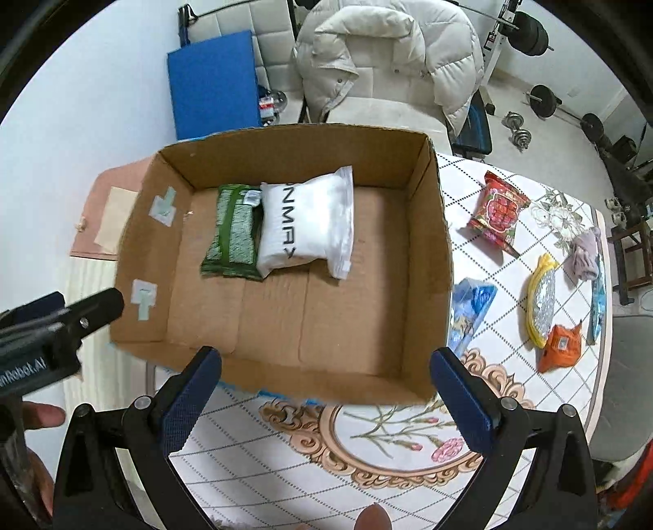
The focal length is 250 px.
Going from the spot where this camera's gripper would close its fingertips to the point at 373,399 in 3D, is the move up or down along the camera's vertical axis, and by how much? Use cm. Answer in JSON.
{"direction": "down", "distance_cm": 6.2}

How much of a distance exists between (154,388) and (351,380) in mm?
309

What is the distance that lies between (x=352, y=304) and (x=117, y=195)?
0.506 metres

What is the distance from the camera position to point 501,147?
3.537ft

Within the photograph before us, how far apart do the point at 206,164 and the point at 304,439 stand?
380mm

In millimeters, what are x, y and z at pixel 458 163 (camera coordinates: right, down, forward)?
(203, -174, 318)

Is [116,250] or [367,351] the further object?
[116,250]

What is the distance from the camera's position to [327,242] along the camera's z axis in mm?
255

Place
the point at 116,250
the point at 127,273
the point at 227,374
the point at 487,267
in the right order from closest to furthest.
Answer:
the point at 227,374, the point at 127,273, the point at 487,267, the point at 116,250

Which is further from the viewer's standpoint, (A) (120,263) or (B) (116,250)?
(B) (116,250)

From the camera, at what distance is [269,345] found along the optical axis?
29.0cm

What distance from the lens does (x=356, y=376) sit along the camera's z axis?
266mm

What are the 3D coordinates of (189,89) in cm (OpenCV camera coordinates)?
(-44.2, -61.0, 55.2)

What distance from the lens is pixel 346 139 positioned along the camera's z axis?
0.233 meters

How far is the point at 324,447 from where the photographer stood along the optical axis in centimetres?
26.9

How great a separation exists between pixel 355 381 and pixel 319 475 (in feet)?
0.552

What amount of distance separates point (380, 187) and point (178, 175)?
288 millimetres

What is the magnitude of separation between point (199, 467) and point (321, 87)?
1011 mm

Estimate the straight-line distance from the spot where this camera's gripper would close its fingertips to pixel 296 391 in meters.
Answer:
0.089

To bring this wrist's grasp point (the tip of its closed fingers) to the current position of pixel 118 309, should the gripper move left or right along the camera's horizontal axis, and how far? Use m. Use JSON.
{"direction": "left", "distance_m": 0.125}

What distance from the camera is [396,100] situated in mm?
689

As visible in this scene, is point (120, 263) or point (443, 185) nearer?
point (120, 263)

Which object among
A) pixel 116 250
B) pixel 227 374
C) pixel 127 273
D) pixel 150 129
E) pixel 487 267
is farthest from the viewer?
pixel 150 129

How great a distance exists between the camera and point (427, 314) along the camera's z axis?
0.712 ft

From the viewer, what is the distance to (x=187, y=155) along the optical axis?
25.8 cm

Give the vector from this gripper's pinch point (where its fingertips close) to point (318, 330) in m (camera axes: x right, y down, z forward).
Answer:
(-0.009, 0.025, 0.159)

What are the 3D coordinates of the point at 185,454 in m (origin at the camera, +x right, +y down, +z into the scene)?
(-0.223, 0.282, 0.277)
